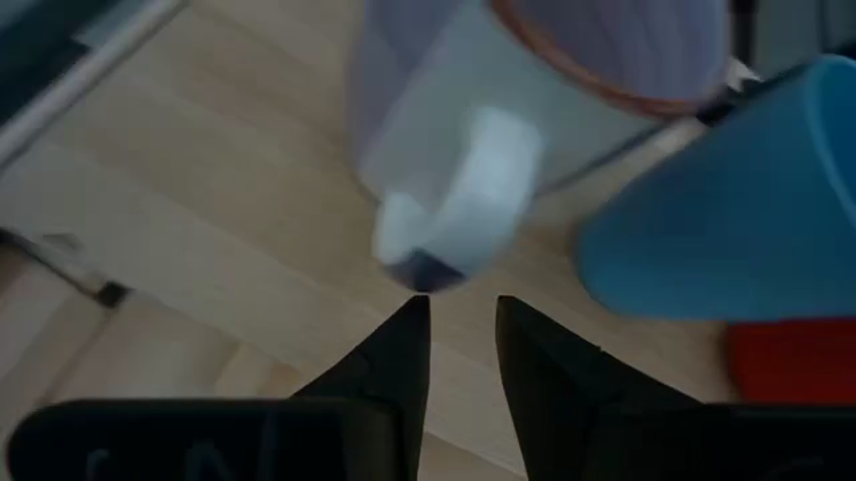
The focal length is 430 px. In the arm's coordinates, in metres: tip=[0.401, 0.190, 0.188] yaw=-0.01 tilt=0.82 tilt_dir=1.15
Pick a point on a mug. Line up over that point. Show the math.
Mug: pixel (456, 54)
Where the gripper would land: (403, 350)
Error right in the image ≈ -0.019 m, after correcting for the viewing angle (in raw pixels, the point is right of the landing spot)
Error up in the image ≈ 0.046 m
Image right, in the arm's axes = (cos(yaw), sin(yaw)) = (cos(-0.01), sin(-0.01)) = (1.000, -0.010)
Image up, in the arm's axes = (-sin(yaw), cos(yaw)) = (0.010, 1.000)
Move = error right × image right + error up × image up = -0.019 × (1.000, -0.010) + 0.046 × (0.010, 1.000) = (-0.019, 0.046) m
Goal = tip + move = (0.401, 0.190) + (-0.019, 0.046) = (0.382, 0.236) m
Length of the move = √((-0.019)² + 0.046²) = 0.050 m
Lined up to begin with (within 0.02 m)? 0.050 ≥ 0.02, so no
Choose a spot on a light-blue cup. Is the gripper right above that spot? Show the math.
Light-blue cup: pixel (720, 242)
Where the gripper would land: (403, 350)
Error right in the image ≈ 0.084 m
Error up in the image ≈ 0.029 m
Image right, in the arm's axes = (cos(yaw), sin(yaw)) = (cos(-0.01), sin(-0.01)) = (1.000, -0.010)
Image up, in the arm's axes = (-sin(yaw), cos(yaw)) = (0.010, 1.000)
Move = error right × image right + error up × image up = 0.084 × (1.000, -0.010) + 0.029 × (0.010, 1.000) = (0.084, 0.028) m
Goal = tip + move = (0.401, 0.190) + (0.084, 0.028) = (0.485, 0.218) m
Length of the move = √(0.084² + 0.028²) = 0.089 m
Lined up (within 0.02 m)? 0.089 ≥ 0.02, so no
